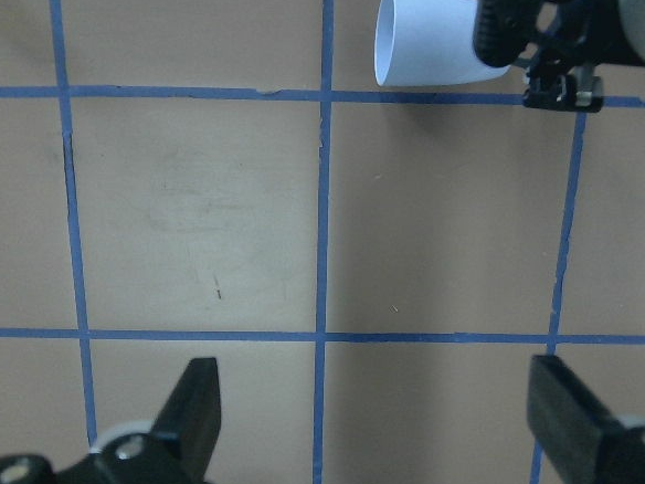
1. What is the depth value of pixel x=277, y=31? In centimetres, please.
46
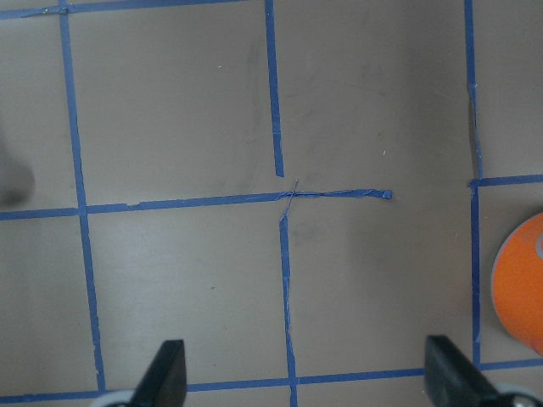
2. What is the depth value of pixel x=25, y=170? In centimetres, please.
48
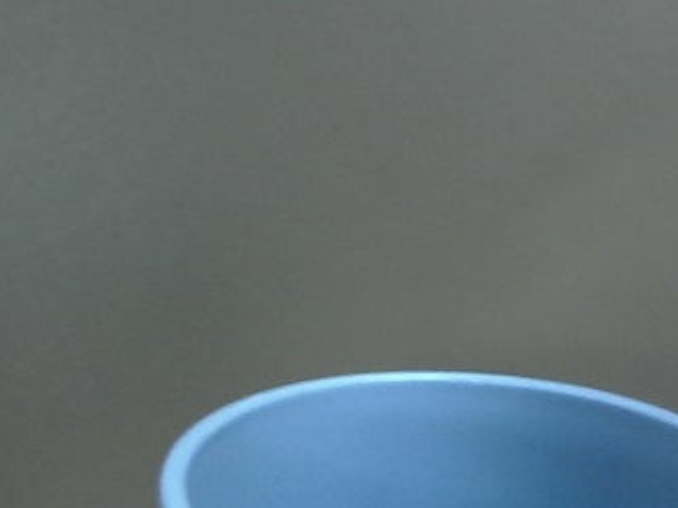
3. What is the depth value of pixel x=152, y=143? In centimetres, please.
19
